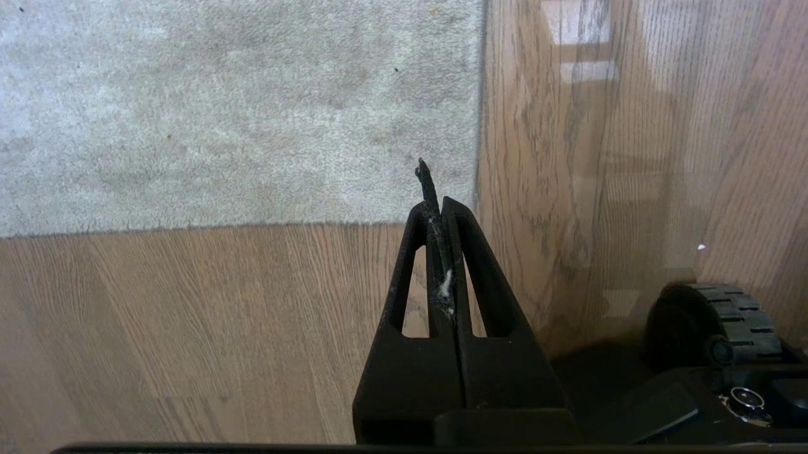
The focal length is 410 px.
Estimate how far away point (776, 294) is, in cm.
52.9
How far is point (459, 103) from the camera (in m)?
0.42
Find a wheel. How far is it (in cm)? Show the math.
Location: (711, 326)
Opposite edges: (645, 328), (771, 320)
Apparent span = sqrt((771 - 645)**2 + (328 - 320)**2) = 126 px
True span ~ 13.9 cm
Depth = focal length * true span / apparent span = 410 * 13.9 / 126 = 45.2 cm
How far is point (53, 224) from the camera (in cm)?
50.1
